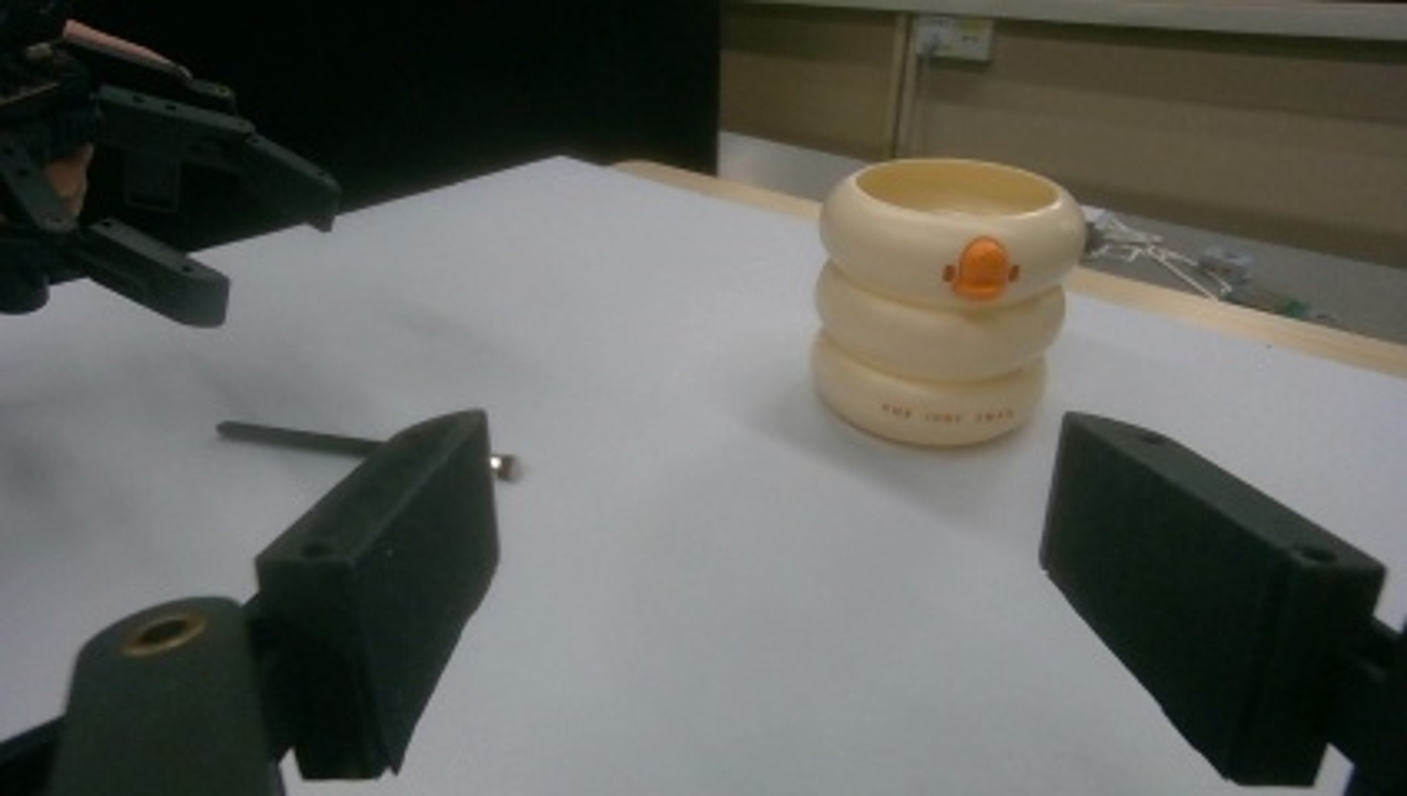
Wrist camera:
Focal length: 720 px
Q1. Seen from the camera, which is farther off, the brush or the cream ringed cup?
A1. the brush

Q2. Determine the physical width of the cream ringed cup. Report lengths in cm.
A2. 9.7 cm

